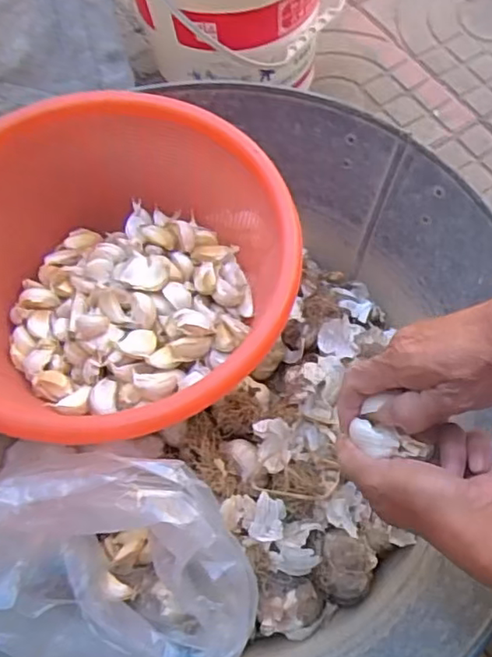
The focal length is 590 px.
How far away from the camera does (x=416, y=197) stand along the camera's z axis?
1.938 feet

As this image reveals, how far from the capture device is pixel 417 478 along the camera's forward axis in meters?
0.355

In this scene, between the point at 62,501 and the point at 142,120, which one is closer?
the point at 62,501

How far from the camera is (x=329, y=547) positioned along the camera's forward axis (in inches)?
20.82

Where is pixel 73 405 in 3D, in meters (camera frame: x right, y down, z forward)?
(-0.163, 0.075, 0.577)

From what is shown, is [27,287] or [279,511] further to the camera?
[27,287]

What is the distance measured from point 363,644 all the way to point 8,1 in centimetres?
77.0

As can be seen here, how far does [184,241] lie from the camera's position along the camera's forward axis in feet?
2.124

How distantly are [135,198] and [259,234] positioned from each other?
14.0cm

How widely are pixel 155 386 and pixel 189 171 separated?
241mm

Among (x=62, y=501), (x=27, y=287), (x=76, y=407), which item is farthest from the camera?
(x=27, y=287)

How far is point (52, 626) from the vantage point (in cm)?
49.7

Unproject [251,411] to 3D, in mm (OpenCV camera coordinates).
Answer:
(6, 85, 598)

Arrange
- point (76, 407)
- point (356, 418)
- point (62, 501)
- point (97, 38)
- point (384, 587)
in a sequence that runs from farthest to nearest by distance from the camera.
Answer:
point (97, 38)
point (76, 407)
point (384, 587)
point (62, 501)
point (356, 418)

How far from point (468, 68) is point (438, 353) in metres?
0.700

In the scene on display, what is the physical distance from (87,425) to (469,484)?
0.912 ft

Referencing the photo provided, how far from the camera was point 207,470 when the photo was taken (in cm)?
55.7

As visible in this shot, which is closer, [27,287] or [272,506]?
[272,506]

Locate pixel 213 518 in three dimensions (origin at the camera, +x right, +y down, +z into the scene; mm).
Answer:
(-25, 151, 463)

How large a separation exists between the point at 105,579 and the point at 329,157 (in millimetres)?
472

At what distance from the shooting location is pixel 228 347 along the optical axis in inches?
22.57

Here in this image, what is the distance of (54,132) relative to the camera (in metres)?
0.599

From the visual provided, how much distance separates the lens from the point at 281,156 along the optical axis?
0.659 meters
